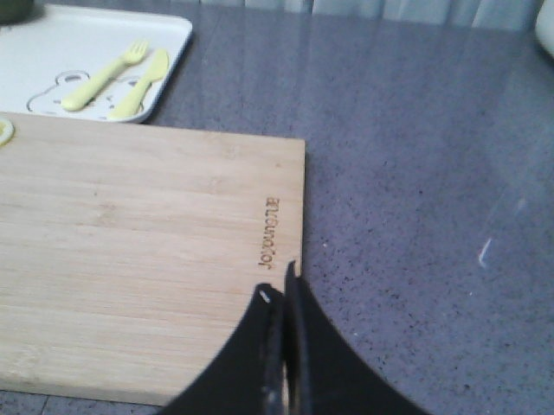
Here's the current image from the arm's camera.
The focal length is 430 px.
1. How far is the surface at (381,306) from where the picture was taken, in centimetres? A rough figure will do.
29cm
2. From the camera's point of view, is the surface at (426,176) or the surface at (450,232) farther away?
the surface at (426,176)
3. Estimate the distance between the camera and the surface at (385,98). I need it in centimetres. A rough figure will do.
50cm
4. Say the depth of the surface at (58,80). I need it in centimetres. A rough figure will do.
48cm
